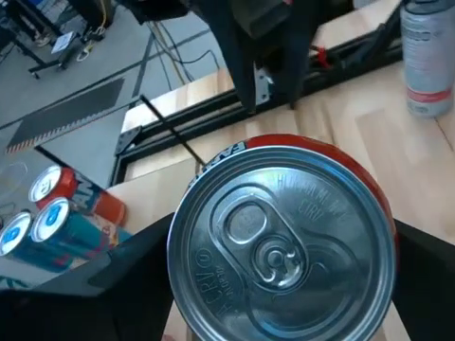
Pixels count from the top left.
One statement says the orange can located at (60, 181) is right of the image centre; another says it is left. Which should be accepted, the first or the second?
the second
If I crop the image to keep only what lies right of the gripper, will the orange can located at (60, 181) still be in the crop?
no
